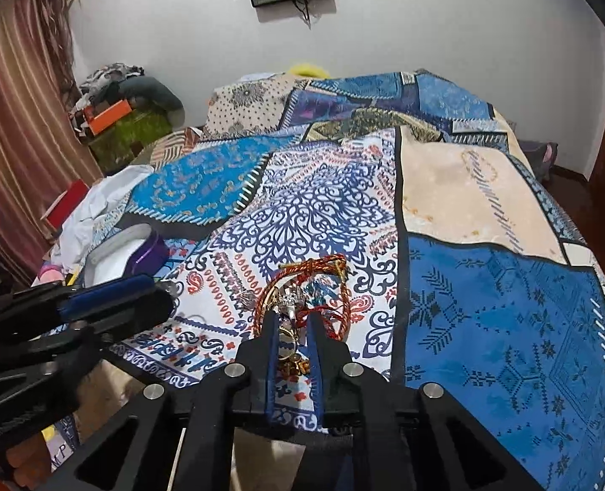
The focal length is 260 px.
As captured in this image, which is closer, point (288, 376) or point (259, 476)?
point (259, 476)

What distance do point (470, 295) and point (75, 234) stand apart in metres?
0.945

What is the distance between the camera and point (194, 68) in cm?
125.6

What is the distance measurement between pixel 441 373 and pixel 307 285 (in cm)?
8.8

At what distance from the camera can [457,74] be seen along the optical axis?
1004 mm

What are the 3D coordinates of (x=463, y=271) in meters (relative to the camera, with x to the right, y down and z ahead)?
(0.099, 0.015, 0.138)

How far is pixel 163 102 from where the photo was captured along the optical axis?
1.343m

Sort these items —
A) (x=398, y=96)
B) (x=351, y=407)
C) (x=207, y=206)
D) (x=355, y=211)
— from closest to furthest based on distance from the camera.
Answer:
1. (x=351, y=407)
2. (x=355, y=211)
3. (x=207, y=206)
4. (x=398, y=96)

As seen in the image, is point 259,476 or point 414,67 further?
point 414,67

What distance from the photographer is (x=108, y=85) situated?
1.024m

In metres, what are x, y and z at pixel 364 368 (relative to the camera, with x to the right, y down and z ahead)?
(0.021, 0.040, 0.077)

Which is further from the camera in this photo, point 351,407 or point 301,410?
point 301,410

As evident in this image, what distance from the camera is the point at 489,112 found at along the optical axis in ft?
1.514

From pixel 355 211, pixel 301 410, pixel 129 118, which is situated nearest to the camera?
pixel 301 410

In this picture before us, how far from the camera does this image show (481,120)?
1.455 feet

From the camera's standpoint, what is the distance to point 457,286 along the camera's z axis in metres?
0.131

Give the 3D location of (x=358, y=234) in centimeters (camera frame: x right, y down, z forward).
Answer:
(3.7, -0.7, 16.8)

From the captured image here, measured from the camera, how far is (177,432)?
2.23 inches

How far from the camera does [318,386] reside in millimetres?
73

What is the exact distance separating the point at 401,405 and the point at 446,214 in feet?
0.569

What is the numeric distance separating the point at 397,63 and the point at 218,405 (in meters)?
1.532

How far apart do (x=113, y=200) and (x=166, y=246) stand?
0.624 metres

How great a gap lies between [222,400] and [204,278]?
0.117 meters
